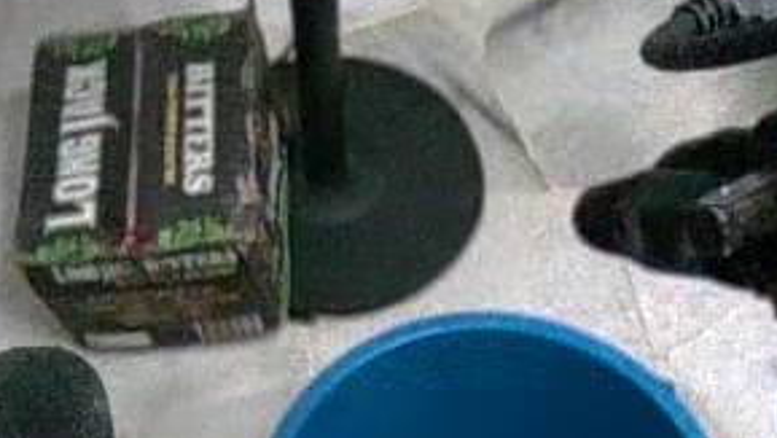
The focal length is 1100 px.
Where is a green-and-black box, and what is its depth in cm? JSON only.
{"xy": [149, 232], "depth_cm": 80.5}
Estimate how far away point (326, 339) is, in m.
0.925
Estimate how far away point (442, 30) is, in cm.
108.2
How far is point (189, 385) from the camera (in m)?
0.905
